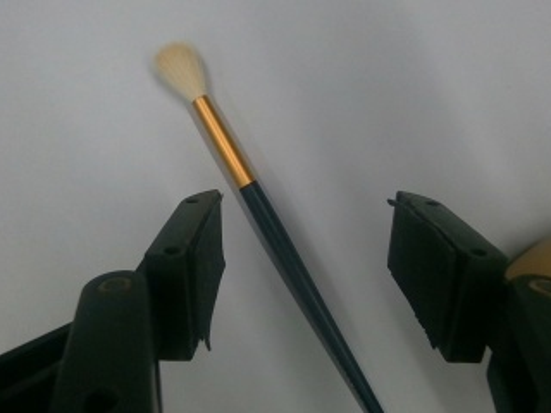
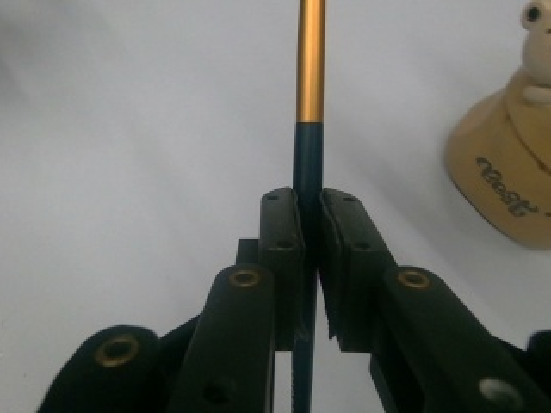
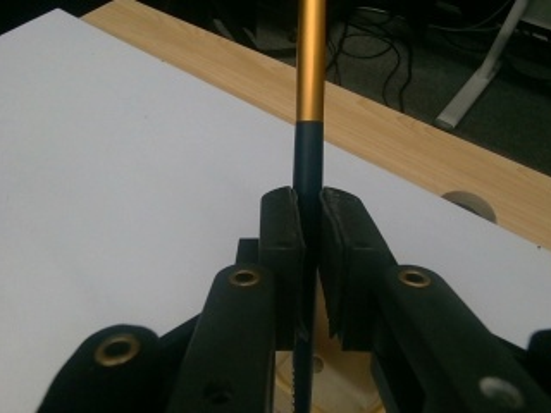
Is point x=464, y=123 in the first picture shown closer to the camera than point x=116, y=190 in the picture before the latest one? yes
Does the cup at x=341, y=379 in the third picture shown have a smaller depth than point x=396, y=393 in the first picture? no
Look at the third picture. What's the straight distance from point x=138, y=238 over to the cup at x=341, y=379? 0.177m
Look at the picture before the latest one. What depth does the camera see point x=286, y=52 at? 0.244m
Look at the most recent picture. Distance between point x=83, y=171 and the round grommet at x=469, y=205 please 0.338m
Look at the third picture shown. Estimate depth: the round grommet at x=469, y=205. 0.326m
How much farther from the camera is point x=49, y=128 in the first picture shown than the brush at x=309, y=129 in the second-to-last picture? 0.041m
